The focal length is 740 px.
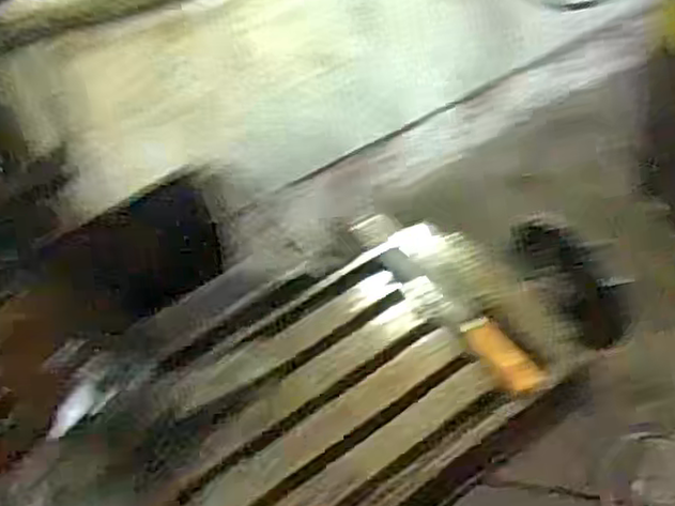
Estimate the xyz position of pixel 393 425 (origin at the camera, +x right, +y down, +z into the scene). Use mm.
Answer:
(46, 141, 596)

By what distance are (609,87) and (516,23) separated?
32.0 cm

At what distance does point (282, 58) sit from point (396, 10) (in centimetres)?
31.2

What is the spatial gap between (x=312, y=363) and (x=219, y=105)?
1267mm

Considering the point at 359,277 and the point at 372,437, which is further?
the point at 359,277

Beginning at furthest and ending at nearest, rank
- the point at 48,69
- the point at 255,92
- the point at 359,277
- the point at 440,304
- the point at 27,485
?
the point at 255,92
the point at 48,69
the point at 359,277
the point at 440,304
the point at 27,485

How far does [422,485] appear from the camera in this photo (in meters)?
0.562

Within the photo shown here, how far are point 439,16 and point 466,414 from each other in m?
1.510

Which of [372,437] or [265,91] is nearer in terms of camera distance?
[372,437]

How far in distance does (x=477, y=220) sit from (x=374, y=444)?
57.88 inches

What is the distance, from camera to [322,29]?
185.0 centimetres

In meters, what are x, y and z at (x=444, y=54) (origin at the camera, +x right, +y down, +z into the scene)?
(0.284, -0.519, 1.943)

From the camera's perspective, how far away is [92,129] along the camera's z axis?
1653mm

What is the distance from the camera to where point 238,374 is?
0.623m

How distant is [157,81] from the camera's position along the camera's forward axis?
5.588 feet

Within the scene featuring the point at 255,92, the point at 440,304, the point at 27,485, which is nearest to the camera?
the point at 27,485

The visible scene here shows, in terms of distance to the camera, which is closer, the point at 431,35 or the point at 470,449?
the point at 470,449

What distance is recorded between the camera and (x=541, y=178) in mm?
2008

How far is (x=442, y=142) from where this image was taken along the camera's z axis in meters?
1.970

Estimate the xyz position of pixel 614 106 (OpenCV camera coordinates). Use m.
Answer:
(0.769, -0.409, 1.985)

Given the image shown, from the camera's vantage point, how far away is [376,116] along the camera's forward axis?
2.005 metres

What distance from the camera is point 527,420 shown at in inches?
22.75

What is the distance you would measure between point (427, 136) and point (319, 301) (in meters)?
1.323
